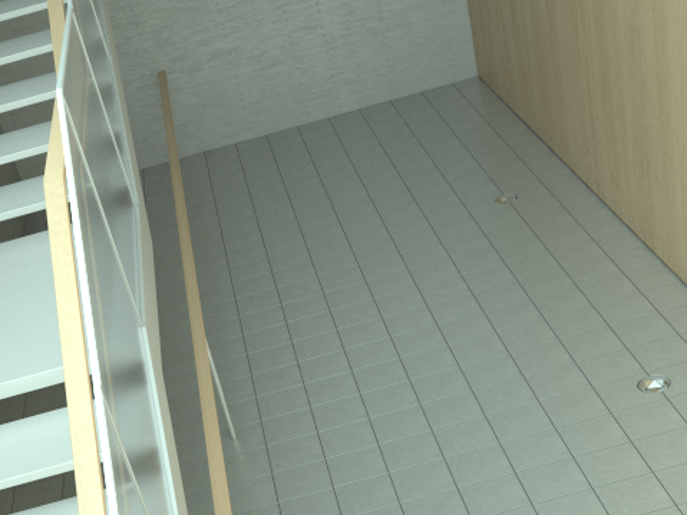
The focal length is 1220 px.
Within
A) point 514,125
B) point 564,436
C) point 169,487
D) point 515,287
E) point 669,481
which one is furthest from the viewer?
point 514,125

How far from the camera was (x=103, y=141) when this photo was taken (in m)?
5.96

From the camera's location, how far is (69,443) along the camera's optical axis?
489 cm

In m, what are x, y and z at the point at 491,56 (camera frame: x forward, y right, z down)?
(12.25, 1.38, -1.80)

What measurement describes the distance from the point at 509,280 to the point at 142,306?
3838 millimetres

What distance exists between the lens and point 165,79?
1220 cm

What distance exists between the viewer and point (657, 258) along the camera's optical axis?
8490mm

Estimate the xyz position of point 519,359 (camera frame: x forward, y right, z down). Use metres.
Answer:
(7.65, 1.09, 0.63)

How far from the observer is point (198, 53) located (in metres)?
12.5

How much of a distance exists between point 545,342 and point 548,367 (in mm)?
327

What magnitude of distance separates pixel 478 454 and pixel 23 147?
123 inches

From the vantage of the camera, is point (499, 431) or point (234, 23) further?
point (234, 23)

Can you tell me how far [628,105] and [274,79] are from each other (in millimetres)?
5010

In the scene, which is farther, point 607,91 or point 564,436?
point 607,91

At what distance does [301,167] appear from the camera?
11779 mm

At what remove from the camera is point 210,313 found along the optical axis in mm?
9281

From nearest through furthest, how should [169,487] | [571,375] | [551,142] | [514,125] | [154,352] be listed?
[169,487]
[154,352]
[571,375]
[551,142]
[514,125]

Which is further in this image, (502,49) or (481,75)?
(481,75)

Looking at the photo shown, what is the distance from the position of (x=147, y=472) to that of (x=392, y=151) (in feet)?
25.6

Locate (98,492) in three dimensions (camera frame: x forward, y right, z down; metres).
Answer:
(3.63, -0.75, 0.70)

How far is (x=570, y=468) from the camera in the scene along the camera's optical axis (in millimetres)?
6461

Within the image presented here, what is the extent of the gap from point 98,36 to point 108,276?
312 cm

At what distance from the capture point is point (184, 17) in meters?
12.4
